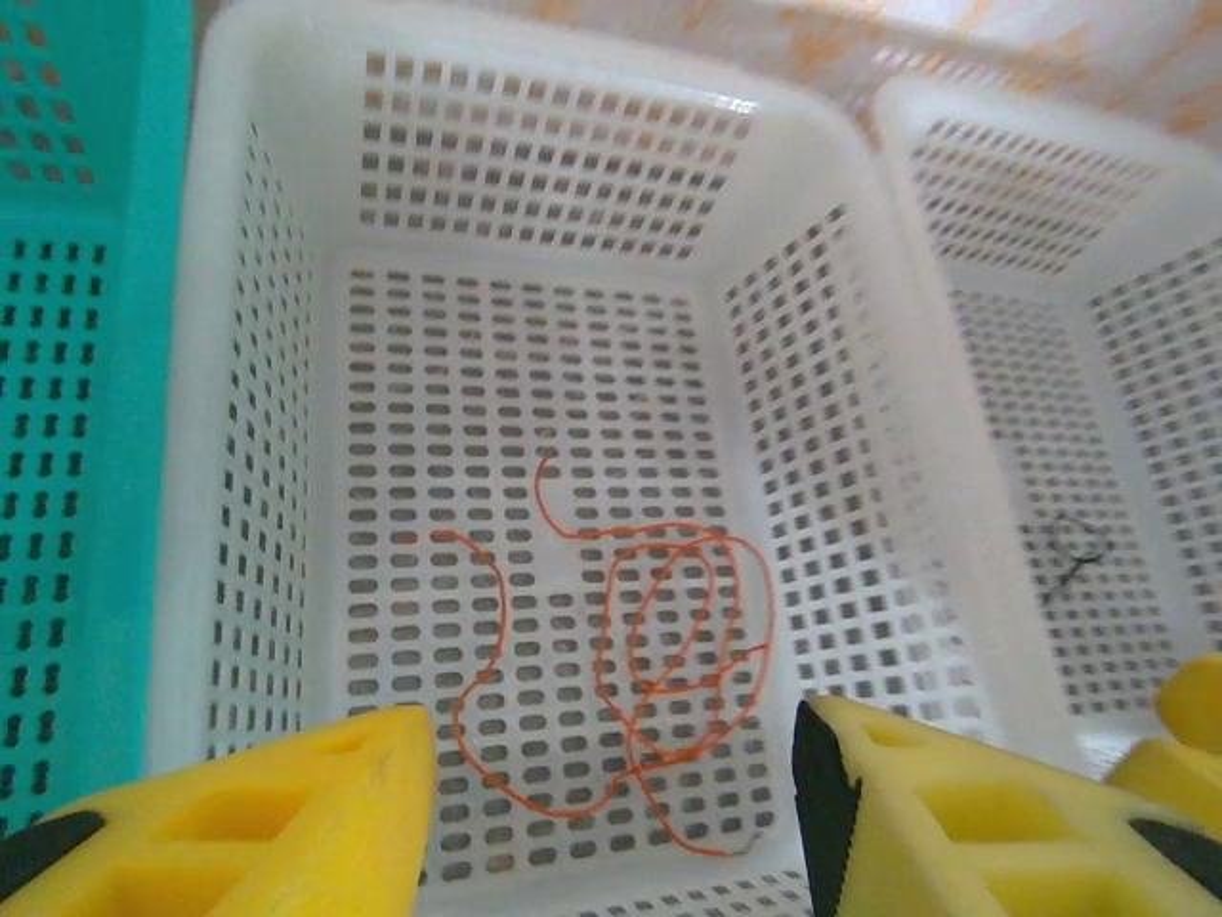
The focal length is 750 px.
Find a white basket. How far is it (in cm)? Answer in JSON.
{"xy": [489, 243], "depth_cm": 35.4}
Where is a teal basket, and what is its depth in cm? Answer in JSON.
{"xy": [96, 67], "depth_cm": 25.6}
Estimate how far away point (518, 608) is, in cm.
30.7
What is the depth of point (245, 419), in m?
0.225
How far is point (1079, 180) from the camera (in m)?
0.424
